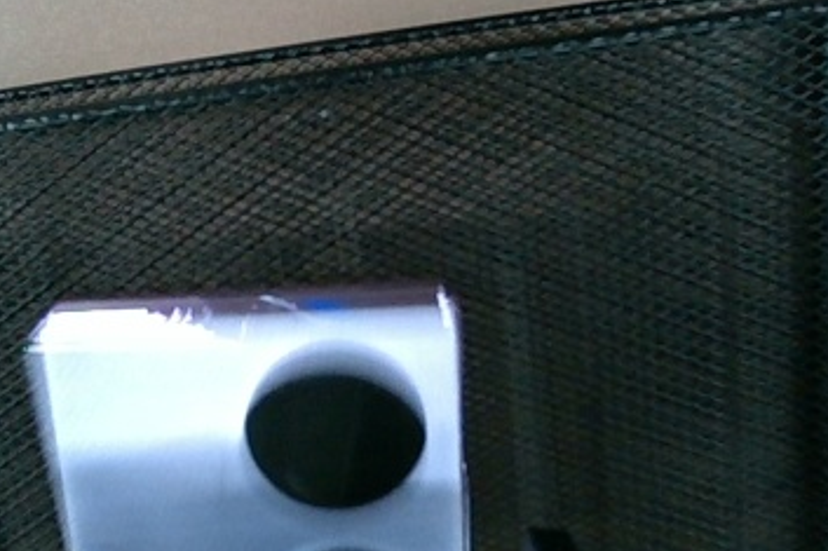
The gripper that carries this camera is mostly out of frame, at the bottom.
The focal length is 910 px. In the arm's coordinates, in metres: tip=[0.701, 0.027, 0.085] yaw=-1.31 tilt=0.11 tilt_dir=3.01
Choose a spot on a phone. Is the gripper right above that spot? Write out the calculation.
Phone: at (163, 535)
Where the gripper would land: (262, 549)
Error right in the image ≈ -0.018 m
Error up in the image ≈ 0.003 m
Image right, in the arm's axes = (cos(yaw), sin(yaw)) = (cos(-1.31), sin(-1.31)) = (0.258, -0.966)
Image up, in the arm's axes = (-sin(yaw), cos(yaw)) = (0.966, 0.258)
Move = error right * image right + error up * image up = -0.018 * (0.258, -0.966) + 0.003 * (0.966, 0.258) = (-0.002, 0.018) m
New position = tip + move = (0.701, 0.027) + (-0.002, 0.018) = (0.699, 0.045) m
Length of the move = sqrt((-0.002)^2 + 0.018^2) = 0.018 m
Lined up (within 0.02 m)? 0.018 < 0.02, so yes
